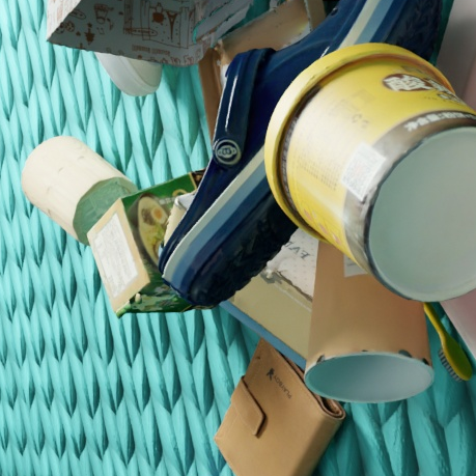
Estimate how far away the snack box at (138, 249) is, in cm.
83.0
